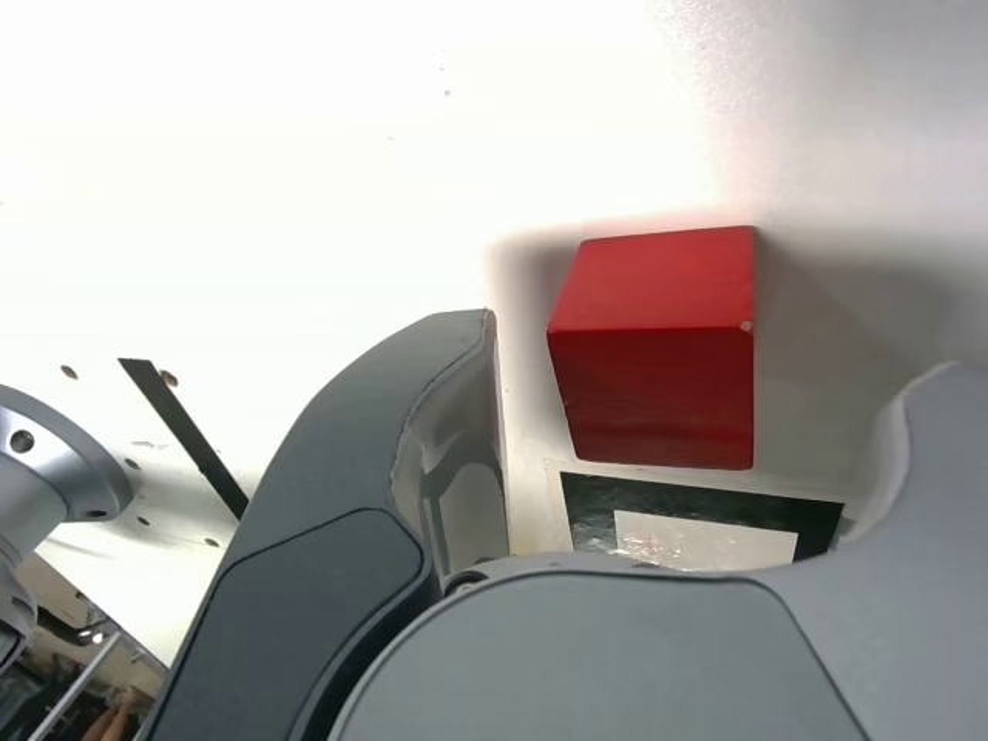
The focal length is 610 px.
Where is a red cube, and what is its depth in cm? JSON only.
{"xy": [653, 317], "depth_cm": 11.5}
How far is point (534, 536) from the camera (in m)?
0.248
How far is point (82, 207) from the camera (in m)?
0.204
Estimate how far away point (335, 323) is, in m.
0.202
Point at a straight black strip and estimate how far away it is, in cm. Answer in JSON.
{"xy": [142, 371], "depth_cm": 25.9}
